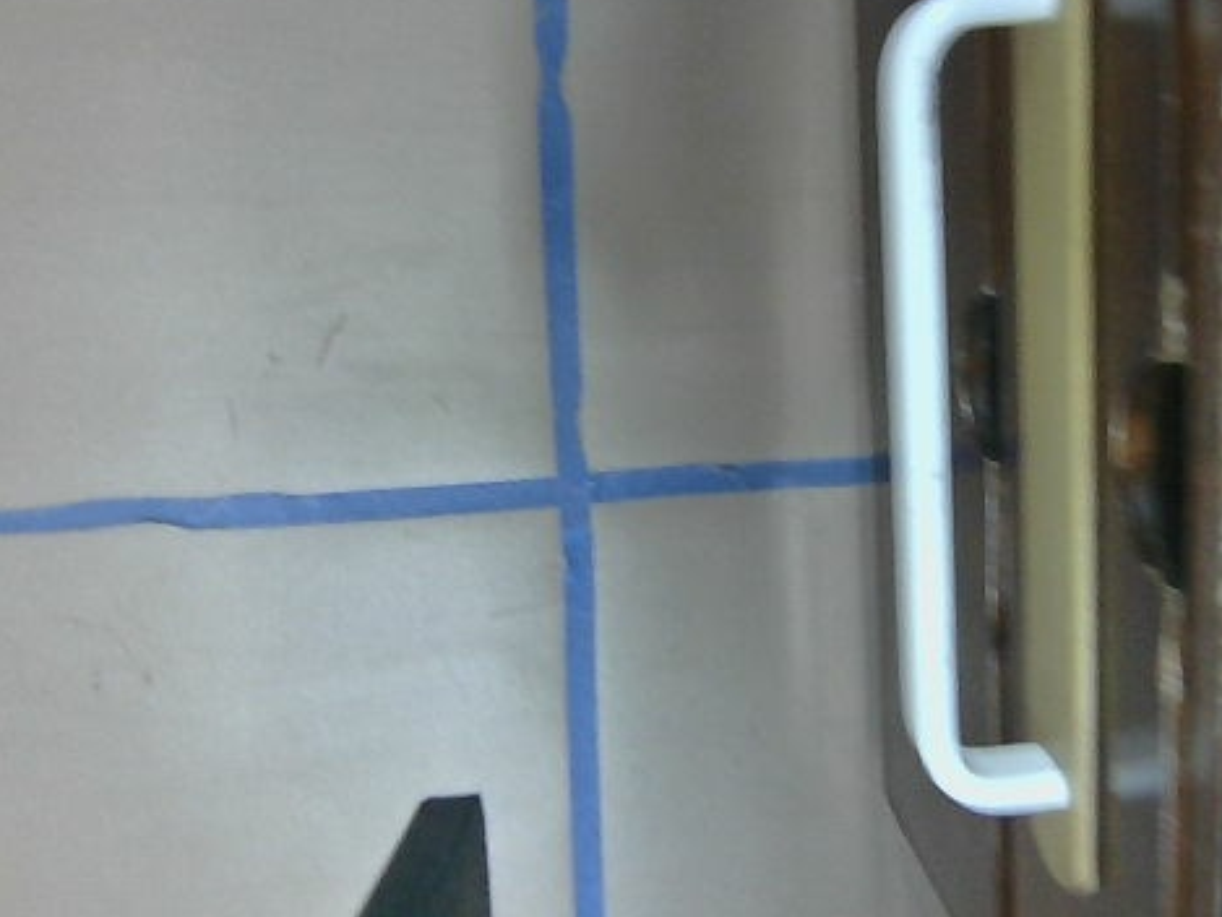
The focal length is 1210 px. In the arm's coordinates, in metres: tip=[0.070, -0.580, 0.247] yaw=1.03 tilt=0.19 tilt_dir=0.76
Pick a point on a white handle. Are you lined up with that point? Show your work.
White handle: at (1014, 780)
Going straight down, the gripper lands at: (657, 441)
Gap right in the picture ≈ 0.058 m
Gap up in the picture ≈ -0.042 m
Picture right, in the arm's axes = (cos(yaw), sin(yaw)) = (cos(1.03), sin(1.03)) = (0.515, 0.857)
Picture up, in the arm's axes = (-sin(yaw), cos(yaw)) = (-0.857, 0.515)
Move = gap right * picture right + gap up * picture up = 0.058 * (0.515, 0.857) + (-0.042) * (-0.857, 0.515) = (0.066, 0.028) m
Goal = tip + move = (0.070, -0.580) + (0.066, 0.028) = (0.136, -0.552) m
Length of the move = sqrt(0.066^2 + 0.028^2) = 0.072 m
Lined up (within 0.02 m)? 0.072 >= 0.02, so no
